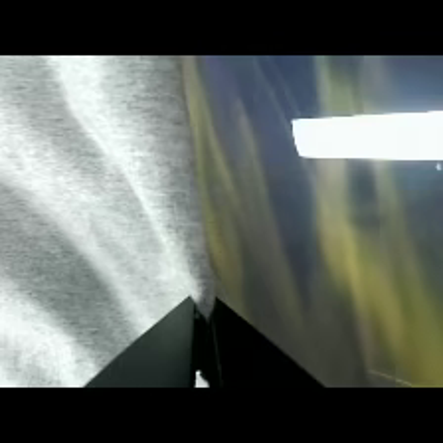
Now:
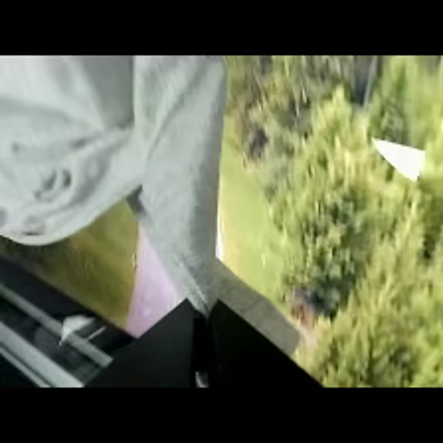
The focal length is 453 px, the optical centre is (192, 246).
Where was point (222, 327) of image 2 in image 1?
on the gripper
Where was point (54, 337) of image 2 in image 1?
out of view
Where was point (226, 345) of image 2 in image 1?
on the gripper
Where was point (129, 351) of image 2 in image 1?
on the gripper
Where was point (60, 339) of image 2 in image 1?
out of view
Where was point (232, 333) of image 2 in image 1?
on the gripper
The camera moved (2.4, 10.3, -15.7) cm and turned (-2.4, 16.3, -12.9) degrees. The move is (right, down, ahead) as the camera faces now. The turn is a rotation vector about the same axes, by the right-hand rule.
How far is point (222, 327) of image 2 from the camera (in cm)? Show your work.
Same point in image 1: it moves with the camera, so can't triangulate
Depth by eye: about 13.0 cm
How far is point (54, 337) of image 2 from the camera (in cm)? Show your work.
Same point in image 1: out of view, so can't triangulate
Depth by eye: about 48.2 cm
